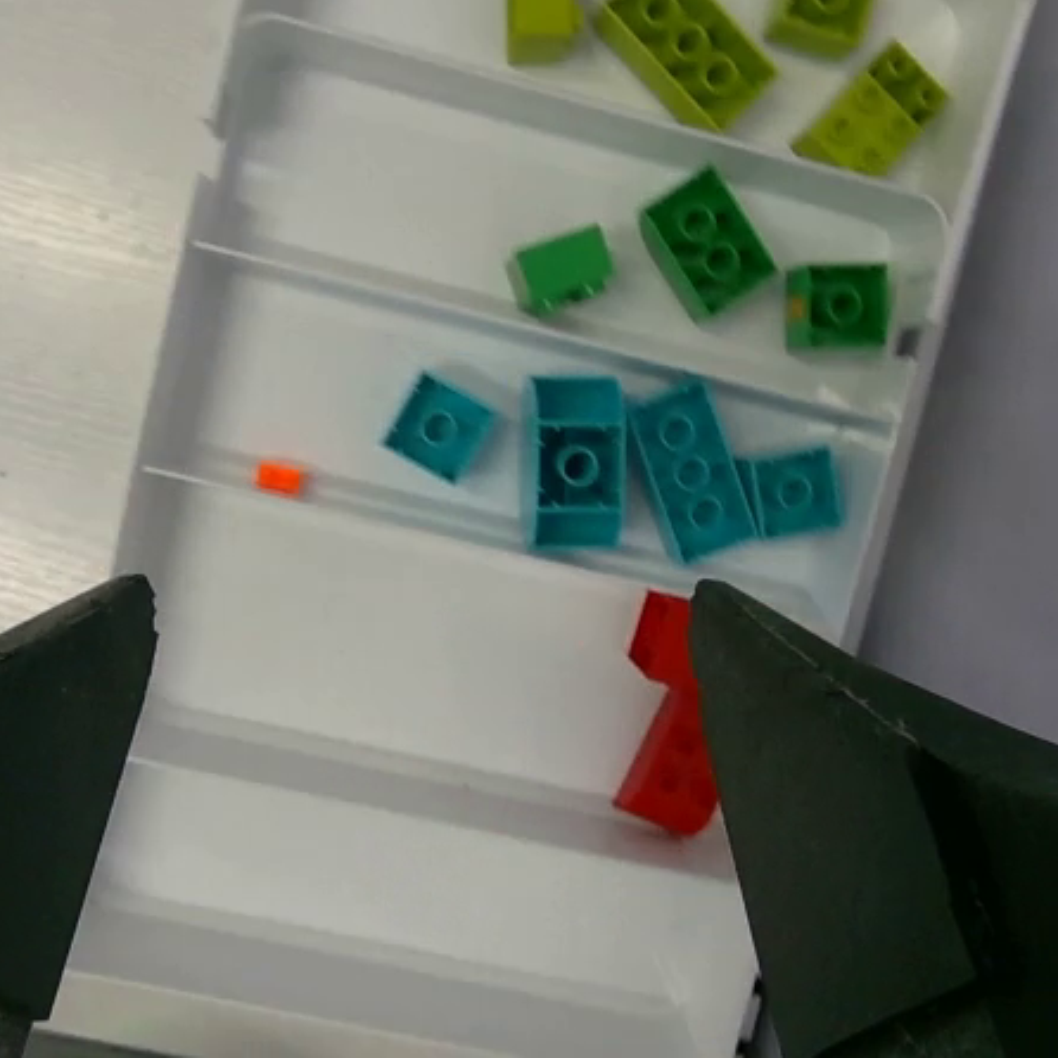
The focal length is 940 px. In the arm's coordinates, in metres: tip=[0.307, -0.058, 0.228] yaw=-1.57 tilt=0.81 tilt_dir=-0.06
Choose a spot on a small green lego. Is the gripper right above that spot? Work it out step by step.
Small green lego: at (824, 1)
Going straight down, the gripper lands at: (410, 495)
Gap right in the image ≈ 0.154 m
Gap up in the image ≈ 0.184 m
Image right, in the arm's axes = (cos(yaw), sin(yaw)) = (cos(-1.57), sin(-1.57)) = (0.001, -1.000)
Image up, in the arm's axes = (-sin(yaw), cos(yaw)) = (1.000, 0.001)
Move = gap right · image right + gap up · image up = 0.154 · (0.001, -1.000) + 0.184 · (1.000, 0.001) = (0.184, -0.154) m
Target = tip + move = (0.307, -0.058) + (0.184, -0.154) = (0.491, -0.212) m
Length of the move = √(0.184² + (-0.154)²) = 0.240 m
Lined up (within 0.02 m)? 0.240 ≥ 0.02, so no
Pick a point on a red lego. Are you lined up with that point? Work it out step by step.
Red lego: at (660, 641)
Going straight down, the gripper lands at: (410, 495)
Gap right in the image ≈ 0.094 m
Gap up in the image ≈ -0.054 m
Image right, in the arm's axes = (cos(yaw), sin(yaw)) = (cos(-1.57), sin(-1.57)) = (0.001, -1.000)
Image up, in the arm's axes = (-sin(yaw), cos(yaw)) = (1.000, 0.001)
Move = gap right · image right + gap up · image up = 0.094 · (0.001, -1.000) + (-0.054) · (1.000, 0.001) = (-0.054, -0.094) m
Target = tip + move = (0.307, -0.058) + (-0.054, -0.094) = (0.253, -0.152) m
Length of the move = √((-0.054)² + (-0.094)²) = 0.108 m
Lined up (within 0.02 m)? 0.108 ≥ 0.02, so no
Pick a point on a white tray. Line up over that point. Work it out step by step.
White tray: at (366, 831)
Going straight down, the gripper lands at: (410, 495)
Gap right in the image ≈ -0.018 m
Gap up in the image ≈ -0.136 m
Image right, in the arm's axes = (cos(yaw), sin(yaw)) = (cos(-1.57), sin(-1.57)) = (0.001, -1.000)
Image up, in the arm's axes = (-sin(yaw), cos(yaw)) = (1.000, 0.001)
Move = gap right · image right + gap up · image up = -0.018 · (0.001, -1.000) + (-0.136) · (1.000, 0.001) = (-0.136, 0.018) m
Target = tip + move = (0.307, -0.058) + (-0.136, 0.018) = (0.171, -0.040) m
Length of the move = √((-0.136)² + 0.018²) = 0.137 m
Lined up to begin with (within 0.02 m)? 0.137 ≥ 0.02, so no
